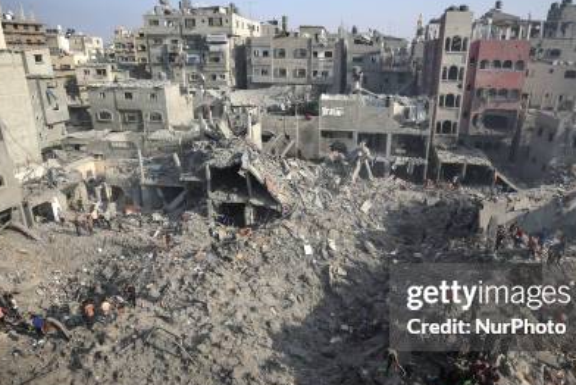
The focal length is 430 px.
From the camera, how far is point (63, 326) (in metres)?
16.2

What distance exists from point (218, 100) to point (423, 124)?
18881mm

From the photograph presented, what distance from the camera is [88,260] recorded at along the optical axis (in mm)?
22239

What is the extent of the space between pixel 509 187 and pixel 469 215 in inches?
404

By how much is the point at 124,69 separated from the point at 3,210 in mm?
38530

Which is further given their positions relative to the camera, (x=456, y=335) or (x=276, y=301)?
(x=276, y=301)

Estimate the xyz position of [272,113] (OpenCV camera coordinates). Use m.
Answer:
(-1.28, -6.95, 38.26)

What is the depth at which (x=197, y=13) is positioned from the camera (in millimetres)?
56523

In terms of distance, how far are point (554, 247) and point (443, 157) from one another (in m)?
13.3

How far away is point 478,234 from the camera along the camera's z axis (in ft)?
71.0

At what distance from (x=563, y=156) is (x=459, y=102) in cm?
960

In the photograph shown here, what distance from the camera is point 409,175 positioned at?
3551cm

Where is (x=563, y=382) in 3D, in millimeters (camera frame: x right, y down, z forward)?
(9348, 6446, 13783)

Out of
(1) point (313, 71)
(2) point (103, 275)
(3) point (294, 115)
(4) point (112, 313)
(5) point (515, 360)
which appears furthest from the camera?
(1) point (313, 71)

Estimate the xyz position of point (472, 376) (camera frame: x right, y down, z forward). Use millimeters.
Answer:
(5249, 5236, 11684)

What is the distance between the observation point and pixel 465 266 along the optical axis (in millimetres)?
18262

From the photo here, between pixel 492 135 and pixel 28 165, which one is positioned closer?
pixel 28 165

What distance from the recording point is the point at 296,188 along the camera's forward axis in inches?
1033

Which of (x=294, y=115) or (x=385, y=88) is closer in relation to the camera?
(x=294, y=115)

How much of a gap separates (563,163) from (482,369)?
25.6 meters

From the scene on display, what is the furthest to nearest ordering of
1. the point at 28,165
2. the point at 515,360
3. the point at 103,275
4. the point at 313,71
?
1. the point at 313,71
2. the point at 28,165
3. the point at 103,275
4. the point at 515,360

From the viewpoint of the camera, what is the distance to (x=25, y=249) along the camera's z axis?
22760mm

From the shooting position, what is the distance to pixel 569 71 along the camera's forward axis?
40398mm
